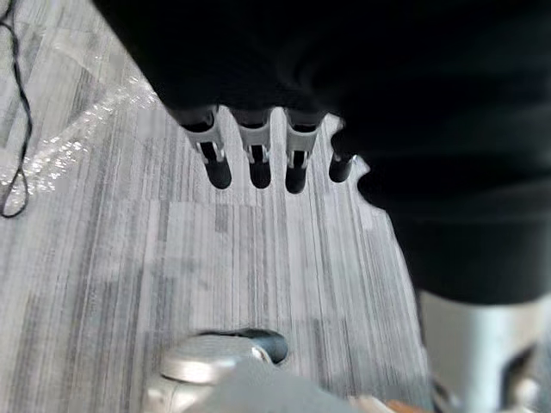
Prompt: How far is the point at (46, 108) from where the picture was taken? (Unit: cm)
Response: 58.5 centimeters

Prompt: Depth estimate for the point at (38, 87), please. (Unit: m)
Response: 0.593 meters

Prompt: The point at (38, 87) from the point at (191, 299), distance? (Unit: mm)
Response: 601 millimeters

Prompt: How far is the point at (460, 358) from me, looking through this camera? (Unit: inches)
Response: 3.2 inches

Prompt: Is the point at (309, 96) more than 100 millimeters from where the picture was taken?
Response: No

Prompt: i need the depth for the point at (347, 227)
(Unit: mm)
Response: 710 millimeters

